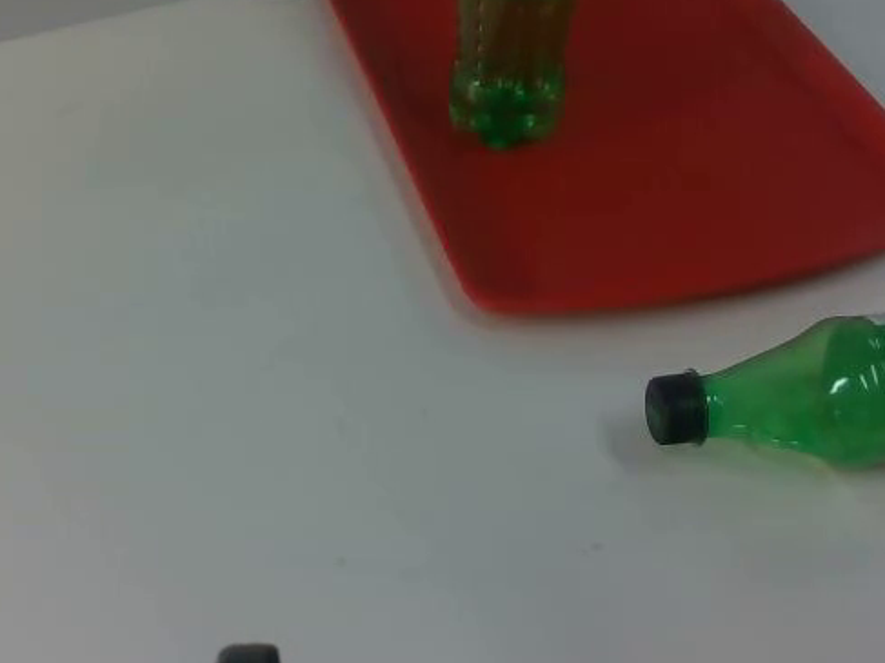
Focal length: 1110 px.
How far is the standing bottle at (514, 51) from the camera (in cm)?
58.1
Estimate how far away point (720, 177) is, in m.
0.59
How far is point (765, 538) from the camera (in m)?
0.46
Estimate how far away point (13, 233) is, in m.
0.60
